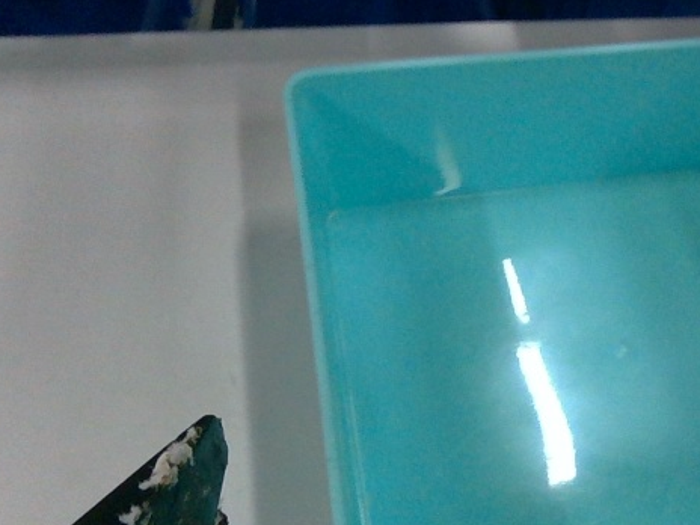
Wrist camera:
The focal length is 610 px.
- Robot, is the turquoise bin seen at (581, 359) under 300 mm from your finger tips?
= Yes
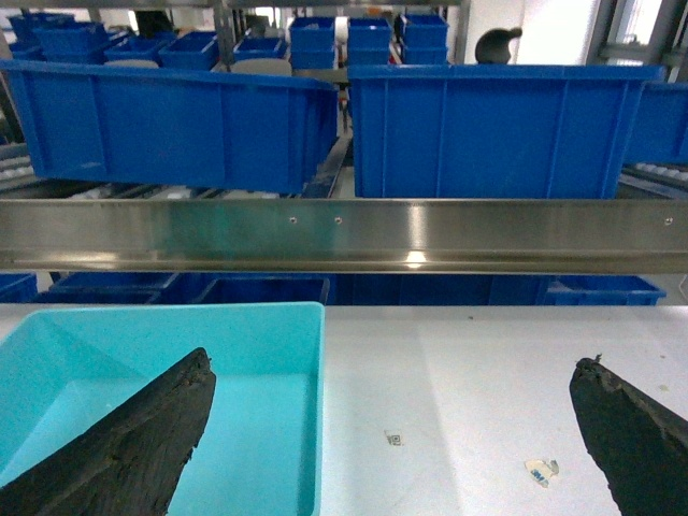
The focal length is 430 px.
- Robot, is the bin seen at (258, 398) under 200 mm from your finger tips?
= No
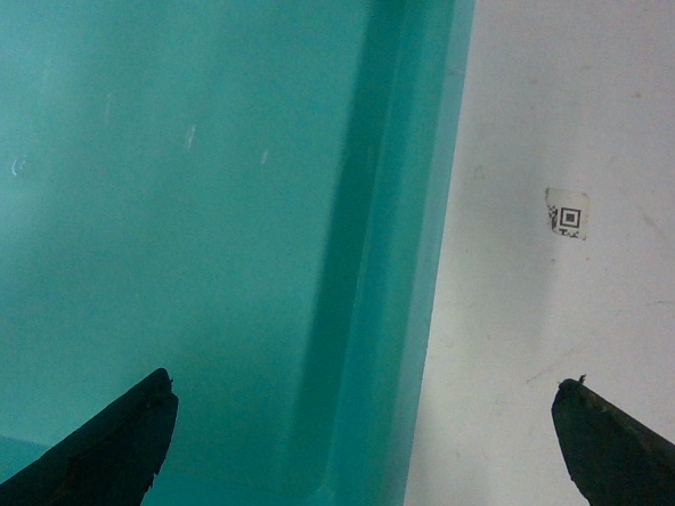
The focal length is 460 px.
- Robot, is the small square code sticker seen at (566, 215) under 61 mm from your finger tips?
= No
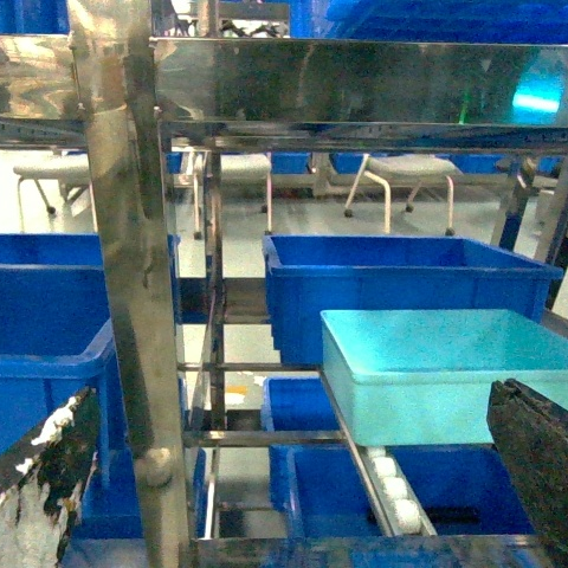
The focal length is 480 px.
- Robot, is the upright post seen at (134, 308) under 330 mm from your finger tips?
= Yes
